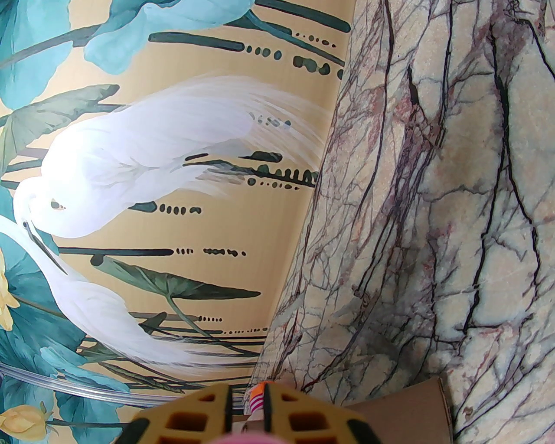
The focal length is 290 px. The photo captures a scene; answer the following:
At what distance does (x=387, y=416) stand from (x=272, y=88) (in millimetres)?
443

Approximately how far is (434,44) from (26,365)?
127.3 cm

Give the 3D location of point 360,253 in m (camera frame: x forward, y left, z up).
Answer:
(0.335, -0.135, -0.035)

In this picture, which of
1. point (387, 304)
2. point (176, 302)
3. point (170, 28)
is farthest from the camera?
point (176, 302)

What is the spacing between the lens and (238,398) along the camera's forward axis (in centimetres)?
86.2

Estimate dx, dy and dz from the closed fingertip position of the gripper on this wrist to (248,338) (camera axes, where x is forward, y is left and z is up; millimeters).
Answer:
(606, 5, -237)

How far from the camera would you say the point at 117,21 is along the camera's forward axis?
320 millimetres

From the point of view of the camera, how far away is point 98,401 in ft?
2.423

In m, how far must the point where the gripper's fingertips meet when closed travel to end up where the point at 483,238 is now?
0.195

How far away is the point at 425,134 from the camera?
0.231 m

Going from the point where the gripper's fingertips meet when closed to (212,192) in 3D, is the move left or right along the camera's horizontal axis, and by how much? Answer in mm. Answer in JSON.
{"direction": "left", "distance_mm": 66}

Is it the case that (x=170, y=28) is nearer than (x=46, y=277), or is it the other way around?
(x=170, y=28)

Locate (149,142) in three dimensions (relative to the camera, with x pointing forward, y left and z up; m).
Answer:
(0.431, 0.159, 0.131)

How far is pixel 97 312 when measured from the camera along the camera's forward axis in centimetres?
58.9

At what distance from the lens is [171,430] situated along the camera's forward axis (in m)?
0.060

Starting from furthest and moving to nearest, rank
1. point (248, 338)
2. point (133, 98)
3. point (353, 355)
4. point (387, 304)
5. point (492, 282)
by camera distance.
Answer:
point (248, 338) → point (133, 98) → point (353, 355) → point (387, 304) → point (492, 282)

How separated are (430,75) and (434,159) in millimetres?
89

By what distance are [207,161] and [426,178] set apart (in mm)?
334

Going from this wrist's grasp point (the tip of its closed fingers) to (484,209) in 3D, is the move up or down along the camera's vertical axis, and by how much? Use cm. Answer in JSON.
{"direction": "up", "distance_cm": 6.0}

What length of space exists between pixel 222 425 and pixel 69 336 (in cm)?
77.3

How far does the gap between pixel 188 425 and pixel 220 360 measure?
2.423 ft

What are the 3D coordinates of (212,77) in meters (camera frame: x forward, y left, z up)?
(0.397, 0.057, 0.222)

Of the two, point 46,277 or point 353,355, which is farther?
point 46,277

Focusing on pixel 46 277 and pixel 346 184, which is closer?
pixel 346 184

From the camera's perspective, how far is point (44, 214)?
454mm

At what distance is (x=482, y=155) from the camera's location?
6.48 inches

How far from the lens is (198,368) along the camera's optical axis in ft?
2.424
